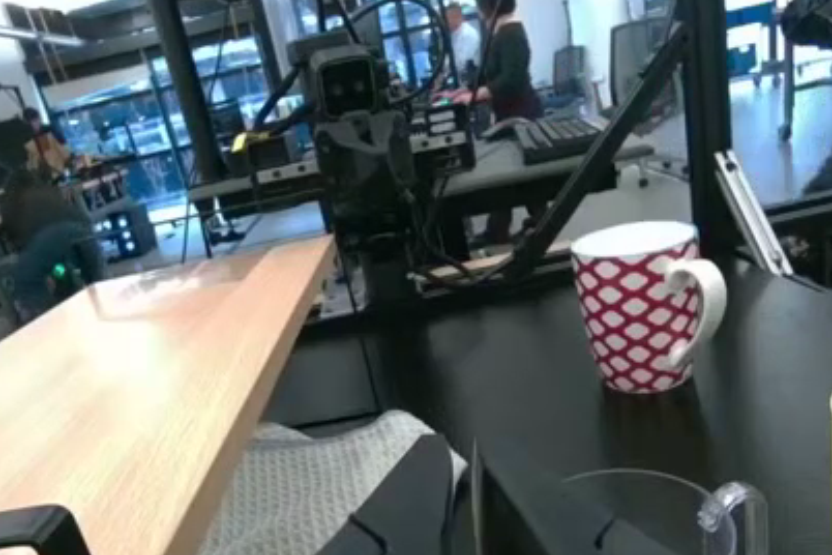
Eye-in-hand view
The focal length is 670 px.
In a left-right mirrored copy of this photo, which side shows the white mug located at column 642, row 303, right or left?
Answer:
left
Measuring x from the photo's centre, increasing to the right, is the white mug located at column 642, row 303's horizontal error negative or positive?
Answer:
positive
